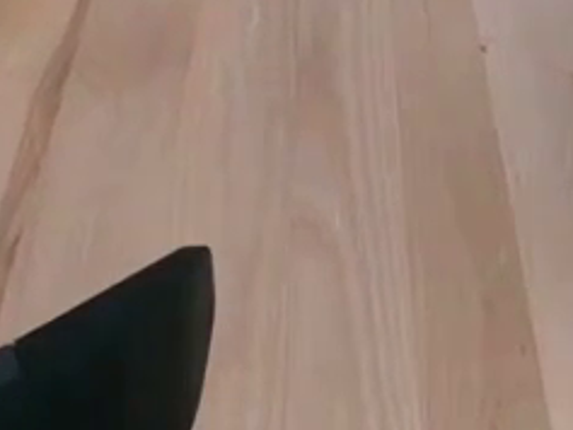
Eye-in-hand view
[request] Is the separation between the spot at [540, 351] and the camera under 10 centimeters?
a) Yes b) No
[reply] b
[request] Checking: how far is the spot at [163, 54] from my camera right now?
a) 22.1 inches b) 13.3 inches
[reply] b
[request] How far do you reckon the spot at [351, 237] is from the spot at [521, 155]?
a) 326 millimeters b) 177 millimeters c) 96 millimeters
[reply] c
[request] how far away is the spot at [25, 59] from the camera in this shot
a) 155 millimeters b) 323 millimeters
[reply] b
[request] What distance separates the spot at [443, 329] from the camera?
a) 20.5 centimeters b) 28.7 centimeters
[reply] b
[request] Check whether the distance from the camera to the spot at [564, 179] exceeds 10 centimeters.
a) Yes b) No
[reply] a
